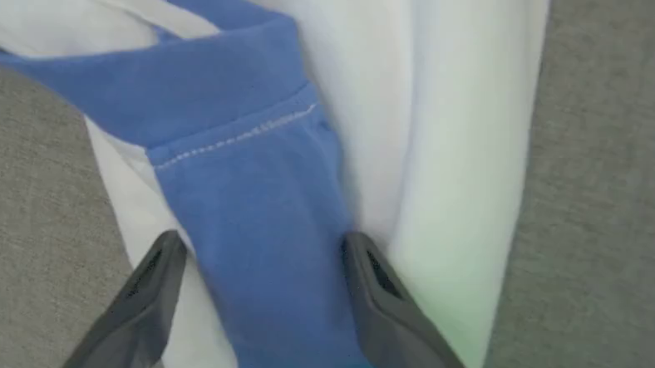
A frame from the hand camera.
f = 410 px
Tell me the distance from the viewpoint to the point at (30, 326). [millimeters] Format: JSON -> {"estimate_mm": 128}
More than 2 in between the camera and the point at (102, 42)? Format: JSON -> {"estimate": true}
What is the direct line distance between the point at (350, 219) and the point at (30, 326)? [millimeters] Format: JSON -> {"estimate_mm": 118}
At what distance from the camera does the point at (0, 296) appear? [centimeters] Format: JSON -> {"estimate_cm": 12.6}
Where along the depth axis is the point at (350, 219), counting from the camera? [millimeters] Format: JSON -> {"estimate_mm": 112}
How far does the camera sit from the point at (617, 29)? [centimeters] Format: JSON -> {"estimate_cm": 11.6}
